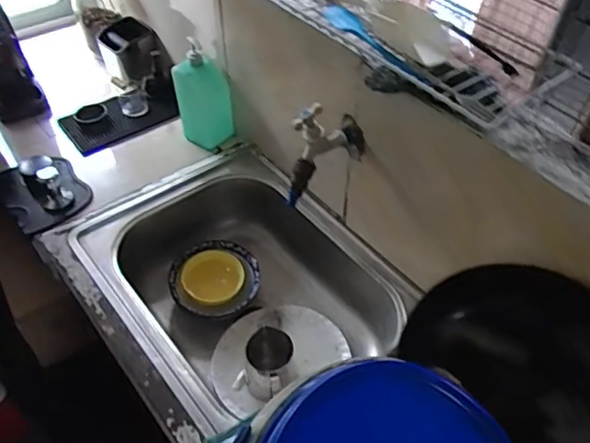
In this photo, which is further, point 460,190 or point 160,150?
point 160,150

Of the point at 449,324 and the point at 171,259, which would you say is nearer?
the point at 449,324

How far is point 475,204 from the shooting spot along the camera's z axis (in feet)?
3.224

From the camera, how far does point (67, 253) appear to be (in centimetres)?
102.3

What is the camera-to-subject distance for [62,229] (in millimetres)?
1075

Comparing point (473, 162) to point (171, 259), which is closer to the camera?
point (473, 162)

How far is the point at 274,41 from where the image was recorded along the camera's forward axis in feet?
3.656

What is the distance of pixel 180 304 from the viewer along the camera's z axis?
1.072 meters

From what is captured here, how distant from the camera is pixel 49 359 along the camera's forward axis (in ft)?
3.984

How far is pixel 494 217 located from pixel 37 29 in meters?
1.411

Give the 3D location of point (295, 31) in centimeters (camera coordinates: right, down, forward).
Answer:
(0.1, -37.7, 109.6)

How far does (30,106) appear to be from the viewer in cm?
136.6

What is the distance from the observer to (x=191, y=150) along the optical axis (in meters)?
1.286

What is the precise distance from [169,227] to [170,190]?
0.252 ft

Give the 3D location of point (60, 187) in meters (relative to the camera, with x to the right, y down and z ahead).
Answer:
(-0.461, -0.067, 1.108)

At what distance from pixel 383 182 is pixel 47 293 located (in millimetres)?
722

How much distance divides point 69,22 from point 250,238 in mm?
903

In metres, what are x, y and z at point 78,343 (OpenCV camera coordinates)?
(-0.471, 0.266, 1.220)

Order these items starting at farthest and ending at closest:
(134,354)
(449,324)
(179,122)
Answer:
(179,122) → (134,354) → (449,324)

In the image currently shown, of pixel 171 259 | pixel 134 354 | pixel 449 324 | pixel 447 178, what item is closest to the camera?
pixel 449 324

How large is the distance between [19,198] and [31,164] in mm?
88

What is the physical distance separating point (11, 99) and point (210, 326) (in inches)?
30.82

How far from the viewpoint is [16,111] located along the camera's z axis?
1384 mm
